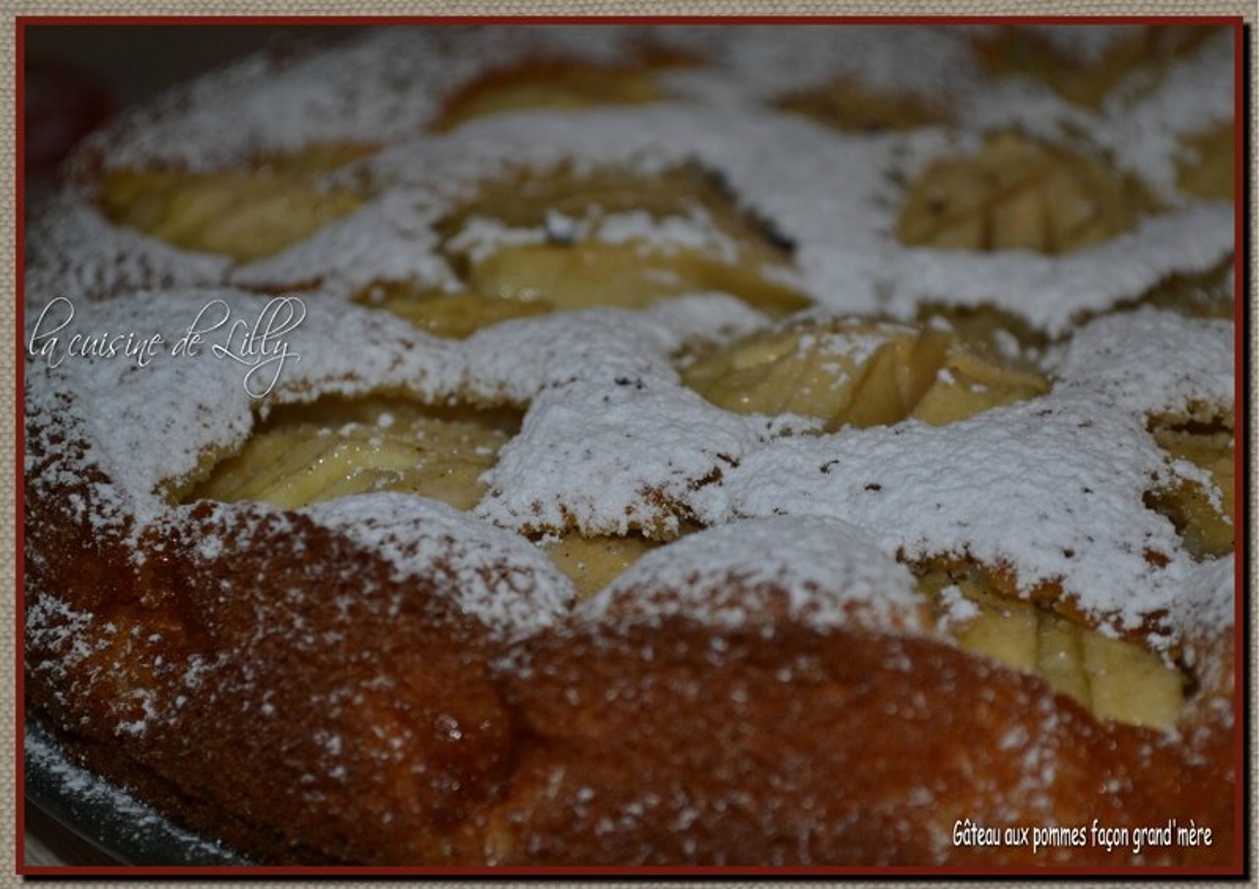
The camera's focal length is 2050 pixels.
- How far does the apple cake at column 657, row 450 lie from the point of view of this shot? Give it in millimeters. Answer in JSON.
- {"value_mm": 317}
